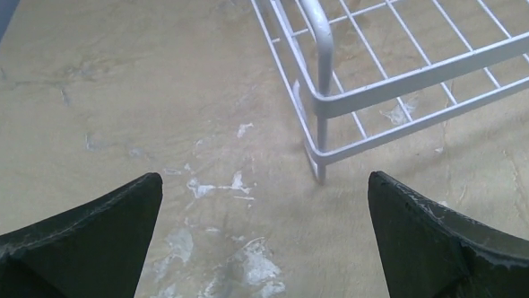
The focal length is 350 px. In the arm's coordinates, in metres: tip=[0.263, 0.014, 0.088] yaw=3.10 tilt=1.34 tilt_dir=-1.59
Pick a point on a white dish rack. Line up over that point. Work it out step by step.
White dish rack: at (387, 4)
Spot straight below the gripper: (279, 220)
Gap right in the picture ≈ 0.087 m
Gap up in the picture ≈ 0.168 m
Picture right, in the arm's axes = (cos(yaw), sin(yaw)) = (cos(3.10), sin(3.10)) = (-0.999, 0.042)
Picture up, in the arm's axes = (-sin(yaw), cos(yaw)) = (-0.042, -0.999)
Move = gap right × picture right + gap up × picture up = 0.087 × (-0.999, 0.042) + 0.168 × (-0.042, -0.999) = (-0.094, -0.164) m
Target = tip + move = (0.263, 0.014) + (-0.094, -0.164) = (0.169, -0.150) m
Distance to move = √((-0.094)² + (-0.164)²) = 0.189 m
Already lined up (within 0.02 m)? 0.189 ≥ 0.02, so no
